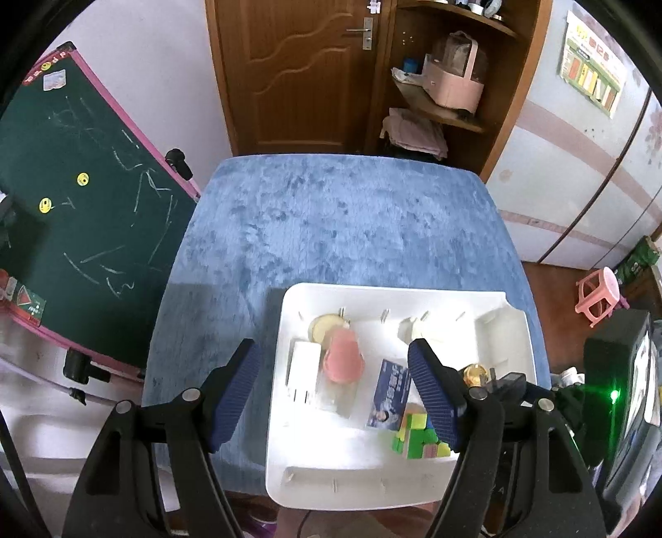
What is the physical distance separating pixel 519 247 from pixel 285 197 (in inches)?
51.23

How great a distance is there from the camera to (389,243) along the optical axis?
413 millimetres

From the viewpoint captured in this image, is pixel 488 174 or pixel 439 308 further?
pixel 488 174

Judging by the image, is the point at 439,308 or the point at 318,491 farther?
the point at 439,308

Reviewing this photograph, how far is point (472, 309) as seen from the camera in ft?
1.023

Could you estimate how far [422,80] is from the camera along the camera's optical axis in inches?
31.27

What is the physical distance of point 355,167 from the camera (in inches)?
20.28

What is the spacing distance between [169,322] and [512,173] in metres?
1.136

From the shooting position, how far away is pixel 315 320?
1.117ft

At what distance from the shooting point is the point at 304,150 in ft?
4.611

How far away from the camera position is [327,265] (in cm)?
38.8

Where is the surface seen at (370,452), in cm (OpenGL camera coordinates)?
(4.7, -21.4, -25.5)

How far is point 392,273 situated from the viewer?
0.385 m

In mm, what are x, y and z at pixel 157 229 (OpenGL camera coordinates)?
(-406, 110, -484)

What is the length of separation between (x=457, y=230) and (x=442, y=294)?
0.220 m

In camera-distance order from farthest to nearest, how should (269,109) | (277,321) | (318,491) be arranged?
1. (269,109)
2. (277,321)
3. (318,491)

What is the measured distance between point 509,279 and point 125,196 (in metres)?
0.787

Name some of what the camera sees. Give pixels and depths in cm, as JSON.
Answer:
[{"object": "white tray", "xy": [298, 422], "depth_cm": 27.4}]
